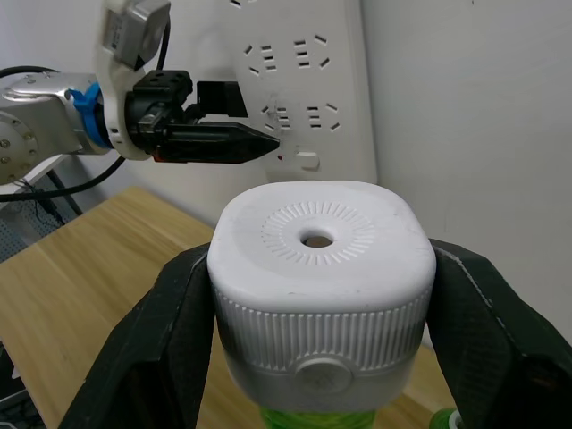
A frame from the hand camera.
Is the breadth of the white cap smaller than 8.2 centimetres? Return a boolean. True
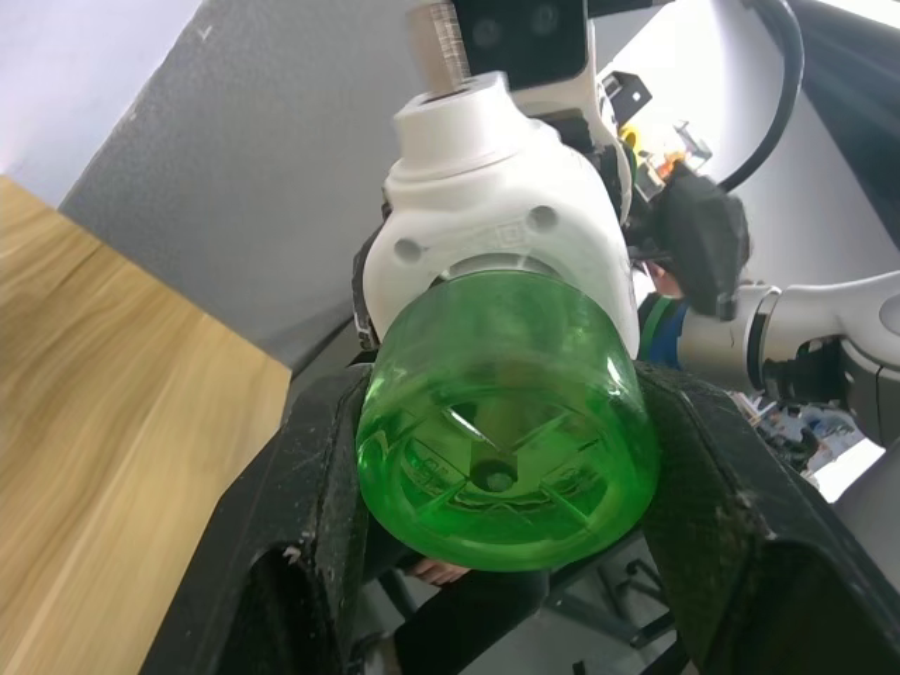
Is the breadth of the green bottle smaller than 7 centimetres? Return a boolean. True
